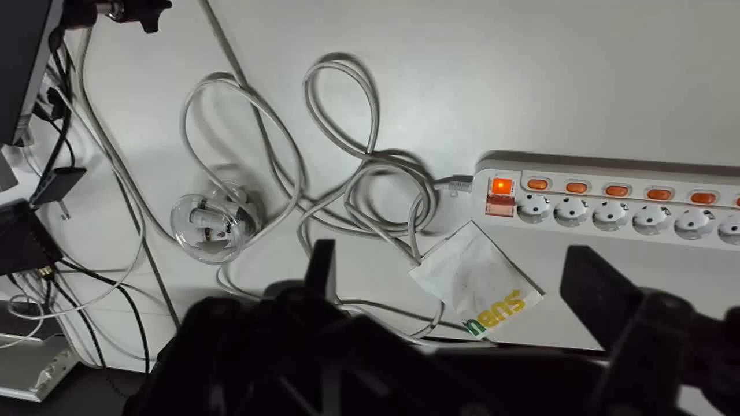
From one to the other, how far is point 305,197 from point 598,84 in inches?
16.10

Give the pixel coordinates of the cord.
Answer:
[461, 184]

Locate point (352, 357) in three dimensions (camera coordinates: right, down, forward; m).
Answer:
(-0.004, 0.030, 0.086)

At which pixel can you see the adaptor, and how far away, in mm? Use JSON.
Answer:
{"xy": [600, 231], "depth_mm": 505}

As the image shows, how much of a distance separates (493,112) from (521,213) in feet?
0.427

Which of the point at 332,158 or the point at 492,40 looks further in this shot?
the point at 332,158

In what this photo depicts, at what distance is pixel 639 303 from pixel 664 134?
1.487 feet

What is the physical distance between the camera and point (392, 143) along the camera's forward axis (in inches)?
22.34

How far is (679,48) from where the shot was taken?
0.441 m

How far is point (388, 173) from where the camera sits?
587mm

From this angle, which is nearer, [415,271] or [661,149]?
[661,149]

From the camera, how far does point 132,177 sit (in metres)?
0.711

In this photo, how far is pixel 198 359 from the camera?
0.090m

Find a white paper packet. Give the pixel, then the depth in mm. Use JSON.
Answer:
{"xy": [474, 277], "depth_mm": 612}

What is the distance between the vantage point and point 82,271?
2.782 ft

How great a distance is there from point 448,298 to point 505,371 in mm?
562

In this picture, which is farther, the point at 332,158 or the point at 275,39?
the point at 332,158

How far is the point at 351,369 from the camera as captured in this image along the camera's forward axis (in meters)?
0.088

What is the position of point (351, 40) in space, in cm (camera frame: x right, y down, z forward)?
(-2.6, -20.9, 52.1)

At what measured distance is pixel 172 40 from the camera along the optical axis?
0.582m

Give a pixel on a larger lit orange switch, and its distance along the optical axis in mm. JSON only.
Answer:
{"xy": [501, 185], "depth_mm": 514}
